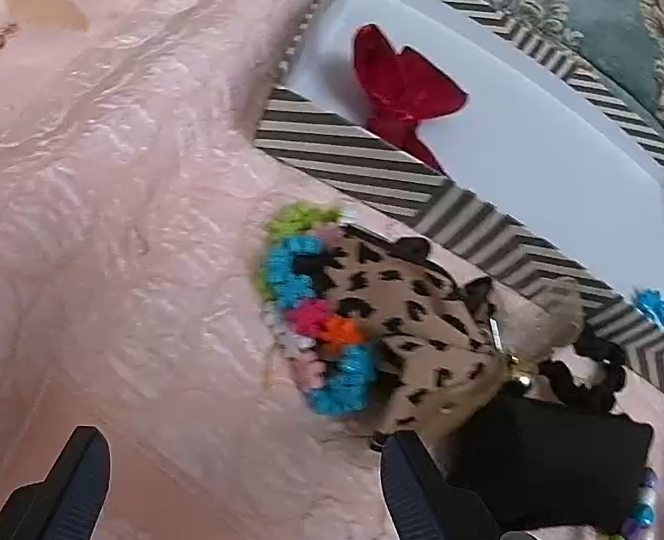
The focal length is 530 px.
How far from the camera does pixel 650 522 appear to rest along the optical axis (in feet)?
0.560

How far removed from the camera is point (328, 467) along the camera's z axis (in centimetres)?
15.9

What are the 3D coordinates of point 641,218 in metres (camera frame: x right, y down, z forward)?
(0.237, -0.043, 0.353)

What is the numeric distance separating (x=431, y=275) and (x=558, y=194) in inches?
7.21

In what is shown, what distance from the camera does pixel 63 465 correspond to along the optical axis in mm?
85

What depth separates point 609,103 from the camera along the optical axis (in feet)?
1.228

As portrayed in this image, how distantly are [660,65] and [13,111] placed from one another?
20.44 inches

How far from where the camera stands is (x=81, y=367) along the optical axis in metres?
0.143

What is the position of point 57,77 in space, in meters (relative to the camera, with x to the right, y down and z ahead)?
(-0.123, -0.093, 0.211)

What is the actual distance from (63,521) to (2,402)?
0.065m

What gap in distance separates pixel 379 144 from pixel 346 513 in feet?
0.443

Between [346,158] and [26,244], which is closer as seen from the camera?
[26,244]

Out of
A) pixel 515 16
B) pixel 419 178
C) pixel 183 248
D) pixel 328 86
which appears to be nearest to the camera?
pixel 183 248

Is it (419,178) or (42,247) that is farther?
(419,178)

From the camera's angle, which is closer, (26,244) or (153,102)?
(26,244)

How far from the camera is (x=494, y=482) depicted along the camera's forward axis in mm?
155

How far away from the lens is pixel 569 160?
340 millimetres

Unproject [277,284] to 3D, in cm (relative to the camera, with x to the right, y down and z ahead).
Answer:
(-1.8, 0.5, 17.5)

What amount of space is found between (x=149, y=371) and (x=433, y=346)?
86 millimetres

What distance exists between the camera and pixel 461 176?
27.1 cm

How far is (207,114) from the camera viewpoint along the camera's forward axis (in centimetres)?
21.0

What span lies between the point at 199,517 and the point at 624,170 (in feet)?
1.306

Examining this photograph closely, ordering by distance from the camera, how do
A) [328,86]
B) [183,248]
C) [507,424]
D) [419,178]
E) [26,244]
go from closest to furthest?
[26,244] → [507,424] → [183,248] → [419,178] → [328,86]
